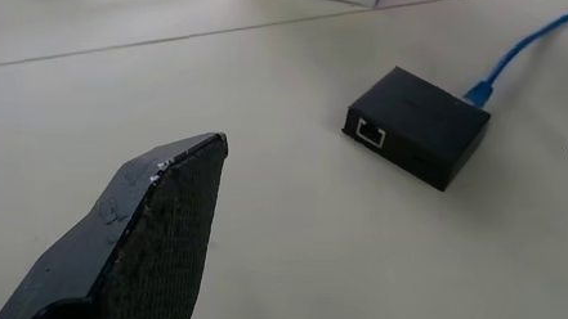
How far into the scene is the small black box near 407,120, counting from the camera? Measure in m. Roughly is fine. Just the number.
0.23
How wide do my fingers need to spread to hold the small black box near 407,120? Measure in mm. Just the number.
54
